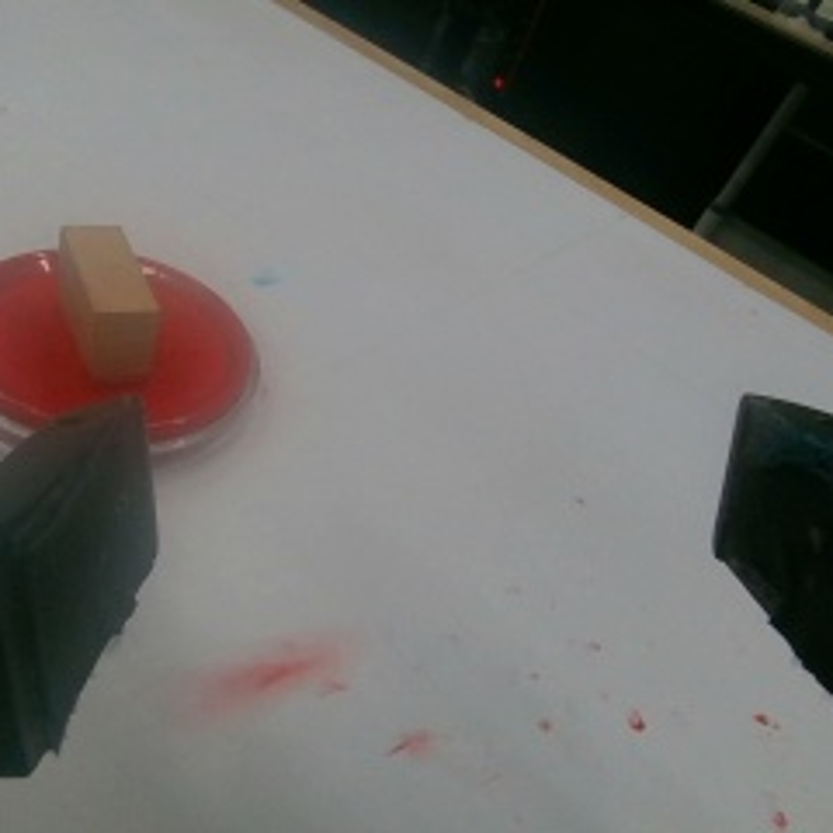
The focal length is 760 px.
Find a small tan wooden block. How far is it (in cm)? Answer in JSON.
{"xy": [109, 303], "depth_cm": 16.7}
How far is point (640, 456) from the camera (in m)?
0.261
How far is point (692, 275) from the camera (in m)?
0.406
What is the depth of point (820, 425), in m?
0.086
